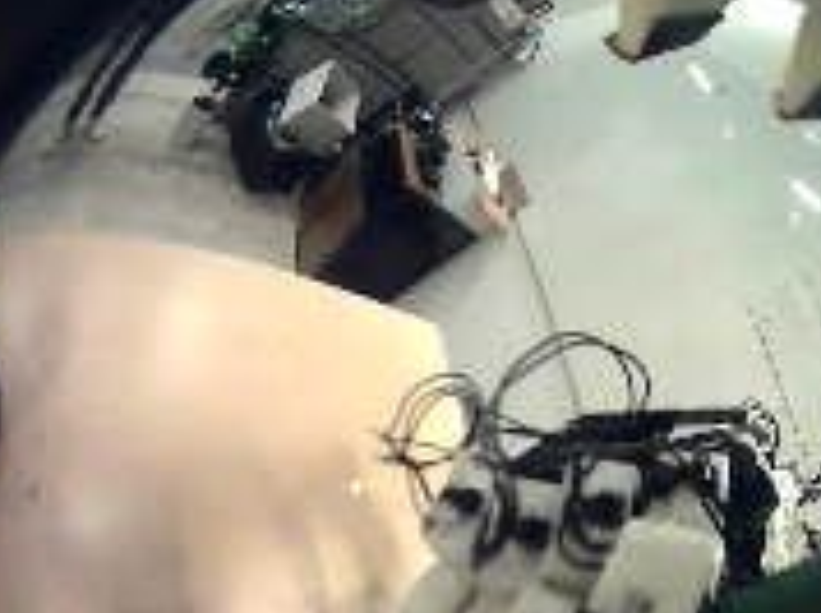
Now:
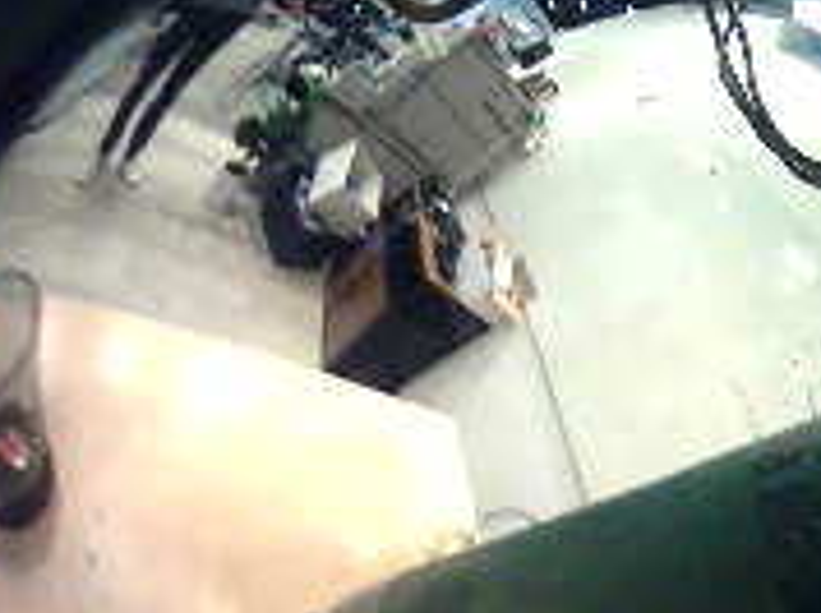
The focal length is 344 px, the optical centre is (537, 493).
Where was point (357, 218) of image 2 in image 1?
[332, 135]
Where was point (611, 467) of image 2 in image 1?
[609, 373]
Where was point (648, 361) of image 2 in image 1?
[650, 272]
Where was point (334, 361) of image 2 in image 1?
[307, 277]
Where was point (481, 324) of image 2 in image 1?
[469, 235]
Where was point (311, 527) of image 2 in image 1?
[281, 438]
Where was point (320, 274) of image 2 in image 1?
[293, 195]
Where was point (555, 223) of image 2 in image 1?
[550, 131]
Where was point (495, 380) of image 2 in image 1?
[485, 288]
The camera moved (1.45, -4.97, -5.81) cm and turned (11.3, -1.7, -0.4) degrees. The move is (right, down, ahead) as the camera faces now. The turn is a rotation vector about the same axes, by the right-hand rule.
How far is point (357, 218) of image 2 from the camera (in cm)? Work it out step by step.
In image 1: (332, 135)
Lens distortion: too large to triangulate
Depth by eye ≈ 122.3 cm
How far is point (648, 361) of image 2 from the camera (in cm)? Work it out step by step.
In image 1: (650, 272)
Lens distortion: too large to triangulate
Depth by eye ≈ 115.9 cm
